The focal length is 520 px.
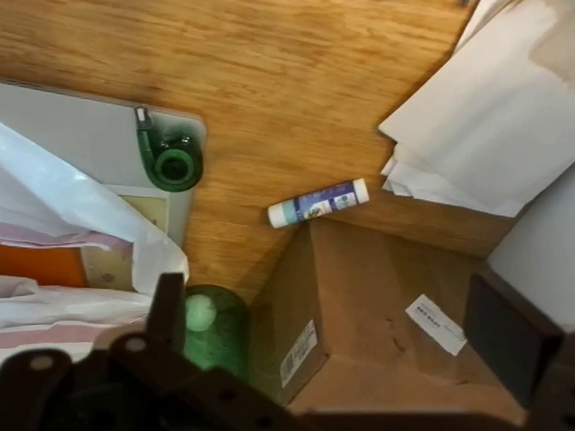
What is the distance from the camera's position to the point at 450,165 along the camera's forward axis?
1.604 feet

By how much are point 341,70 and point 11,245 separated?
1.023 ft

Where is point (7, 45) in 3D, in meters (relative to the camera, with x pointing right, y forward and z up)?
(-0.217, 0.391, 0.133)

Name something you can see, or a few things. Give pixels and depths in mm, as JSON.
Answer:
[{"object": "green jar", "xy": [218, 329], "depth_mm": 593}, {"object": "purple label", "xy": [317, 203], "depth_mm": 500}, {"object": "cardboard box", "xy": [382, 294], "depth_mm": 486}, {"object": "white plastic bag", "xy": [3, 166], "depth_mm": 421}]

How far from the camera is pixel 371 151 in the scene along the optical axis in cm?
48.6

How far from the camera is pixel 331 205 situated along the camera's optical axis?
0.50 metres

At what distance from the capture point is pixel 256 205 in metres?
0.52

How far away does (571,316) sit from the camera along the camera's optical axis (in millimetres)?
467

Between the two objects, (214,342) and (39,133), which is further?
(214,342)

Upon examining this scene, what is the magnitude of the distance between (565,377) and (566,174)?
1.513 feet

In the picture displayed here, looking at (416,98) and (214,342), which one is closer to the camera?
(416,98)

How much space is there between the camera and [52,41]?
1.286ft

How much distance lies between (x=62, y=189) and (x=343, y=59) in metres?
0.26

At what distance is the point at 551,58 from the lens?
0.42 m

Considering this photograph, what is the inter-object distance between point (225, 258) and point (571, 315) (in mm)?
325

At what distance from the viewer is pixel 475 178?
50.0cm

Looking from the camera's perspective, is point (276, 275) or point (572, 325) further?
point (276, 275)

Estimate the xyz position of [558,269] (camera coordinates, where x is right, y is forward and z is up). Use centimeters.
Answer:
(23.8, 49.3, -4.8)
